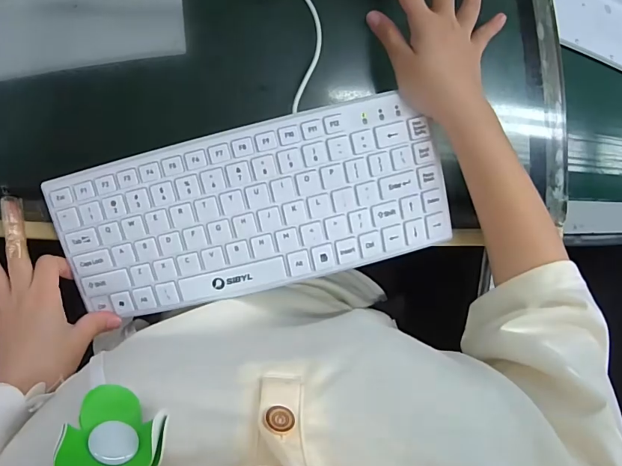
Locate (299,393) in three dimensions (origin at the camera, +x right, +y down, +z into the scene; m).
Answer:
(-0.003, 0.081, 0.226)

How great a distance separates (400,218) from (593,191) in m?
0.341

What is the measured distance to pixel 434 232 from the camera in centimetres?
36.6

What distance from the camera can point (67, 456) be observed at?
0.182 m

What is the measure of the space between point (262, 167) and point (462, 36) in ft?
0.623

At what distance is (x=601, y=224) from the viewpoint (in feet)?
1.731

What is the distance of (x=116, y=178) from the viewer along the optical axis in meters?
0.311

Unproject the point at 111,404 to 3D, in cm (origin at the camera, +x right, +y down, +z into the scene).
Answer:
(-9.6, 9.0, 20.8)

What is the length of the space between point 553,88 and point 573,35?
0.179 metres

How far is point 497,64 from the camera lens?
37.9cm

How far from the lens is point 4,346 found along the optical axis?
269 mm

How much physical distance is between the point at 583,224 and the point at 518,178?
0.275 metres

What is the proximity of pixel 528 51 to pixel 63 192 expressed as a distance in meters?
0.428

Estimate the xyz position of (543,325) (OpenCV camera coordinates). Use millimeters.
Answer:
(168, 66, 294)

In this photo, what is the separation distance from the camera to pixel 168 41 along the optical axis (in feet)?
1.339

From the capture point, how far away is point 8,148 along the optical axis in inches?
12.60

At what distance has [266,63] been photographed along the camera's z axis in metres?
0.390
